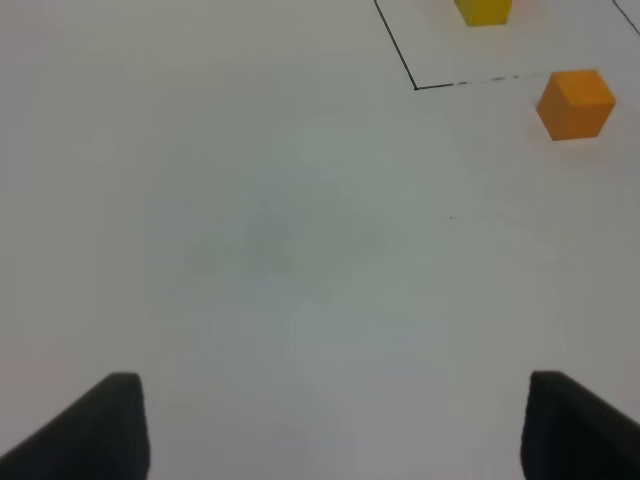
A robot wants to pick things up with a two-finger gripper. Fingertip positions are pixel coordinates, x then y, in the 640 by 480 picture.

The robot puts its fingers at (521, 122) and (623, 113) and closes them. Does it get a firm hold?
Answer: Yes

